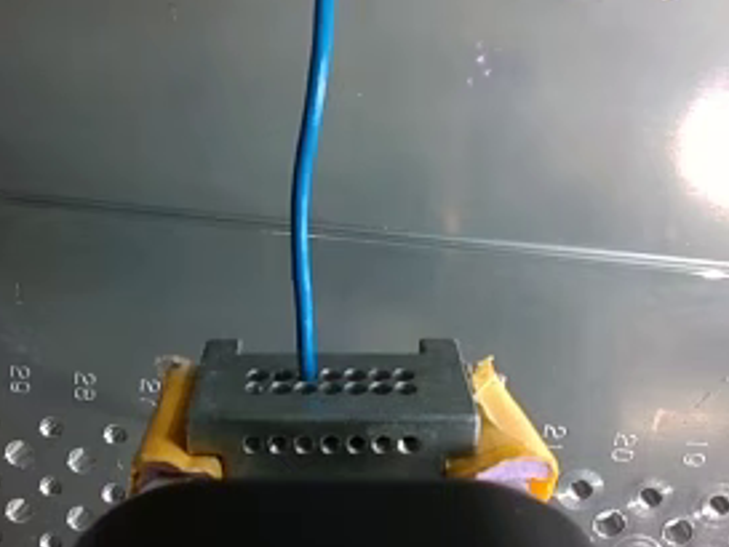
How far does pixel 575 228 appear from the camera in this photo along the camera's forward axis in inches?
8.73

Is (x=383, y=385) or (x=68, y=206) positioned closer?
(x=383, y=385)

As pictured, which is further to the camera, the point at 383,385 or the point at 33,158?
the point at 33,158

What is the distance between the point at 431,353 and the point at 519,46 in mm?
111

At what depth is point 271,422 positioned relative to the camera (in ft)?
0.372

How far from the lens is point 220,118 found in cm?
21.8

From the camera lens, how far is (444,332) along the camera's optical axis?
23.0 cm

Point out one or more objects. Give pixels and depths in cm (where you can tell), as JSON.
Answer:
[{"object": "blue cable", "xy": [300, 206]}, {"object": "worktop", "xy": [78, 100], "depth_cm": 21.8}]

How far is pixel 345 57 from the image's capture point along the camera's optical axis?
0.698ft

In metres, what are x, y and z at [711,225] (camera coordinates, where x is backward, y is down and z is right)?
(-0.220, -0.013, 0.092)

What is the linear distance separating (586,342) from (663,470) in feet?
0.149

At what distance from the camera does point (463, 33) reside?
210 mm

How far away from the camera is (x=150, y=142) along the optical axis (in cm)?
22.0

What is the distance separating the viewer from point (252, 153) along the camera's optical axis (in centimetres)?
22.0

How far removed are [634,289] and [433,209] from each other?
2.32 inches

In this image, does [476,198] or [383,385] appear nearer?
[383,385]

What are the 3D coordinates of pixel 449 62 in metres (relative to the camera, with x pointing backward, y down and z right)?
(-0.212, -0.055, 0.022)
